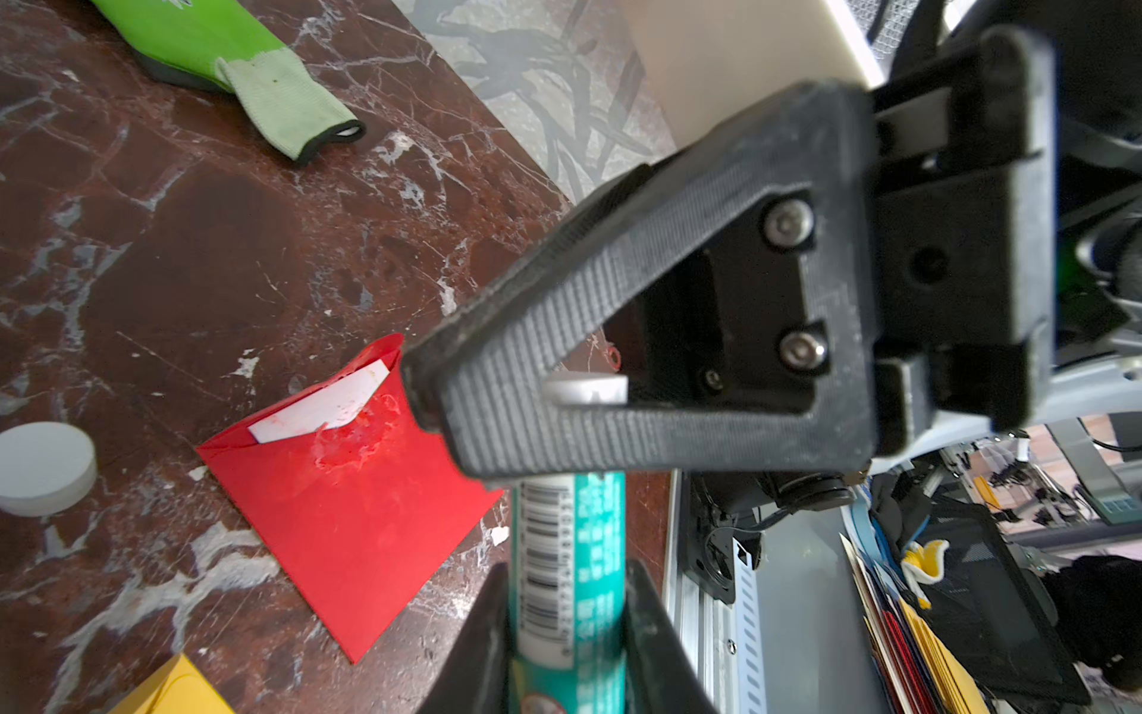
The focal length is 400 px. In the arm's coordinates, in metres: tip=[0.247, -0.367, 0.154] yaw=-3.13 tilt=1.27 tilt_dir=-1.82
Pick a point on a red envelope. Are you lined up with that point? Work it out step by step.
Red envelope: pixel (358, 501)
Going straight down, the gripper lands at: (363, 646)
Gap right in the image ≈ -0.021 m
Gap up in the image ≈ 0.055 m
Image right, in the arm's axes = (cos(yaw), sin(yaw)) = (cos(-3.13), sin(-3.13)) = (-1.000, -0.012)
Image up, in the arm's axes = (-sin(yaw), cos(yaw)) = (0.012, -1.000)
Move = gap right · image right + gap up · image up = -0.021 · (-1.000, -0.012) + 0.055 · (0.012, -1.000) = (0.022, -0.055) m
Target = tip + move = (0.247, -0.367) + (0.022, -0.055) = (0.269, -0.422) m
Distance to move = √(0.022² + (-0.055)²) = 0.059 m
Lined up (within 0.02 m)? 0.059 ≥ 0.02, so no
